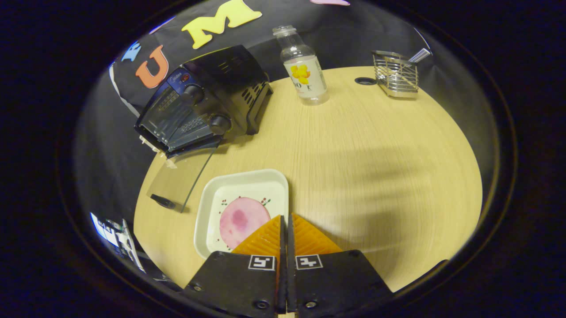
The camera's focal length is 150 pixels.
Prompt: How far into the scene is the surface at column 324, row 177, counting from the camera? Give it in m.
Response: 0.159m

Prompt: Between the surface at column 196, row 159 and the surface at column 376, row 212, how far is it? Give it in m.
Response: 0.354m

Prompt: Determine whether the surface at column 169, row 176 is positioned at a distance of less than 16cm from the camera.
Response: no

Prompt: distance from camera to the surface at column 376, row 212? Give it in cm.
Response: 11.3cm

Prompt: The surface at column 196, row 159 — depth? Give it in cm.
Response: 29.2cm

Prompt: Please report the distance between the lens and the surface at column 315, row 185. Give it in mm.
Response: 157mm

